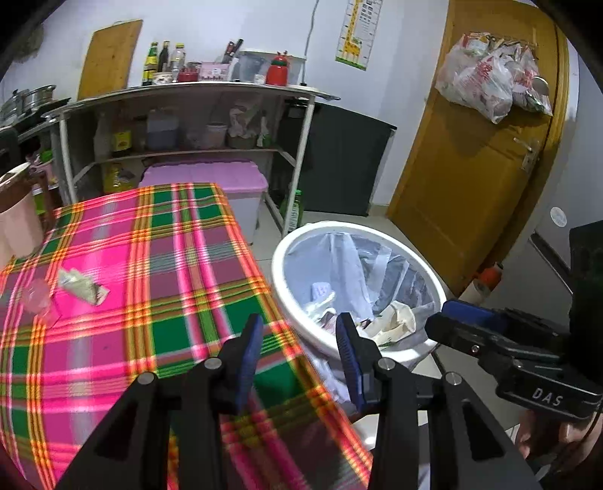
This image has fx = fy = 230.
<question>If you stretched a string from pixel (x=342, y=252) straight to pixel (x=437, y=184), how long would it be, in centimeters? Number only.</question>
<answer>118.1</answer>
<question>how far is it pixel (x=153, y=244) to pixel (x=372, y=197)
Measure in centimeters. Number only.</question>
<answer>147.0</answer>
<question>Does pixel (x=342, y=252) lie beyond 20cm of the camera? (yes/no)</question>
<answer>yes</answer>
